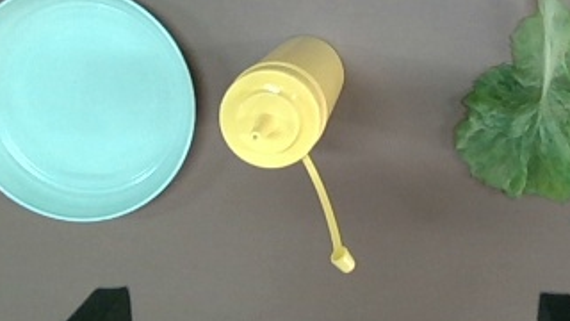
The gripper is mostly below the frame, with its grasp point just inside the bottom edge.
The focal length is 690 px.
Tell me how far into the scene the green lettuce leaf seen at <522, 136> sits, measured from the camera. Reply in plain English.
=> Relative to the camera, the green lettuce leaf seen at <522, 136> sits at a depth of 56.4 centimeters.
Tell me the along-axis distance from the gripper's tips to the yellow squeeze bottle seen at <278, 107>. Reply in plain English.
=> Looking down the gripper's axis, the fingertips are behind the yellow squeeze bottle seen at <278, 107> by 24.3 centimeters.
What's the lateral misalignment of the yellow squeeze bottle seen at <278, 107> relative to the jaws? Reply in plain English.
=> Measured left/right from the fingertips, the yellow squeeze bottle seen at <278, 107> sits 5.1 centimeters to the left.
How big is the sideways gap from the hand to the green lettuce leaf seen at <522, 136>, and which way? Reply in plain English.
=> To line the gripper up with the green lettuce leaf seen at <522, 136>, it needs to move 12.5 centimeters to the right.
